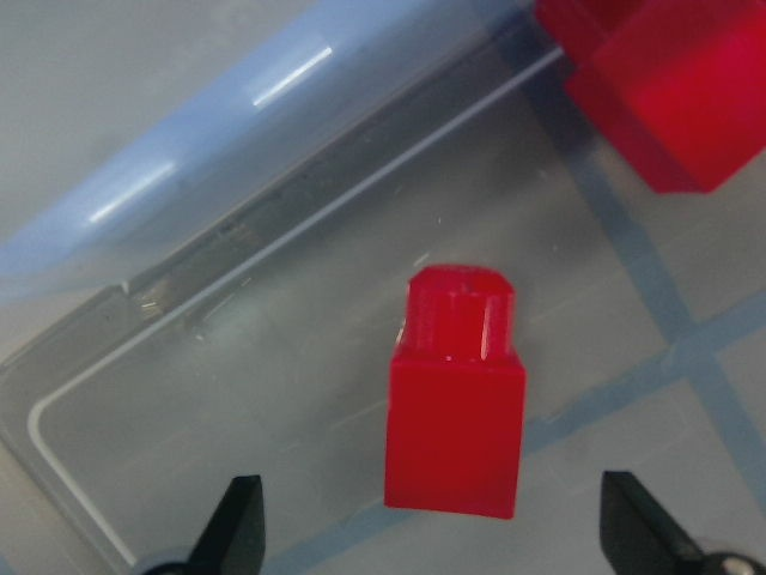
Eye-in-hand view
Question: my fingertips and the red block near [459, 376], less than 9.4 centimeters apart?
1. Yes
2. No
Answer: 1.

